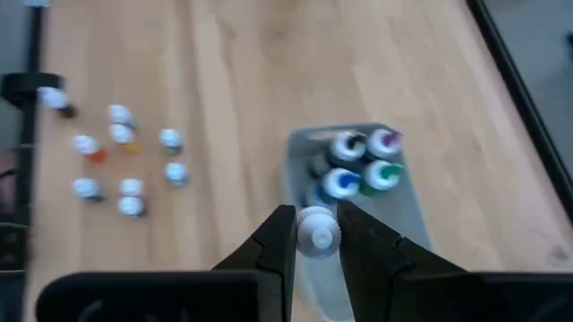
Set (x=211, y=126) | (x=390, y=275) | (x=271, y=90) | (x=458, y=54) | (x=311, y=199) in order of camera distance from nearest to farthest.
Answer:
1. (x=390, y=275)
2. (x=311, y=199)
3. (x=211, y=126)
4. (x=271, y=90)
5. (x=458, y=54)

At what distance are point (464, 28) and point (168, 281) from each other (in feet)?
2.266

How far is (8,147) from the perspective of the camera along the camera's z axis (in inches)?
12.66

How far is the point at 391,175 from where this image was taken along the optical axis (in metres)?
0.296

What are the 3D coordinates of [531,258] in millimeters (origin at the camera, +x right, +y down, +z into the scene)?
(357, 143, 424)

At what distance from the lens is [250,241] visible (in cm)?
7.3

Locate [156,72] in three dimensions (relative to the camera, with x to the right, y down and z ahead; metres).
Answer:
(-0.175, -0.119, 0.385)

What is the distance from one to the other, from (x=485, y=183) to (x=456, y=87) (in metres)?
0.173

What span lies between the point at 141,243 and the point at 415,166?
1.235 feet

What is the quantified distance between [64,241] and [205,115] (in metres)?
0.206

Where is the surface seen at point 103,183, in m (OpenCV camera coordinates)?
(-0.208, 0.025, 0.325)

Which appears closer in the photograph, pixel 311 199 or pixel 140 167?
pixel 311 199

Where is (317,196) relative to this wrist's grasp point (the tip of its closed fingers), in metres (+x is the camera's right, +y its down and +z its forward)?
(0.020, 0.017, 0.191)

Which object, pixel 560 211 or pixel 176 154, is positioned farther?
pixel 560 211

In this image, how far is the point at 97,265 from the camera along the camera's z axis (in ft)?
0.979

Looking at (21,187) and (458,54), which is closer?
(21,187)

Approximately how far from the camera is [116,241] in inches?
12.18

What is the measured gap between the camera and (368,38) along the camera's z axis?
0.492 meters

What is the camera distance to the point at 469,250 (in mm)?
405

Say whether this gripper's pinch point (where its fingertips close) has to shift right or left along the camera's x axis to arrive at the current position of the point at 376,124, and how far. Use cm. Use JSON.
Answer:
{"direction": "right", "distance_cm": 9.0}

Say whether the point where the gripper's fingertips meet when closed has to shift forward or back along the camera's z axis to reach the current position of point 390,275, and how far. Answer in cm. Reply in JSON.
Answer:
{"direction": "back", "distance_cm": 4.9}

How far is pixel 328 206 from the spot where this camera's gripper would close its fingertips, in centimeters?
19.4

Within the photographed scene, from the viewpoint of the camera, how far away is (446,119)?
0.474 m

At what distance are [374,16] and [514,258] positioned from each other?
0.444m

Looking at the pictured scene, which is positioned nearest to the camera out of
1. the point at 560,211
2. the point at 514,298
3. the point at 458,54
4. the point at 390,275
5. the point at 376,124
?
the point at 514,298

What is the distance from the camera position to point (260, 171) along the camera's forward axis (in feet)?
1.220

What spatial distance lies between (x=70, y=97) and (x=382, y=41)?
18.46 inches
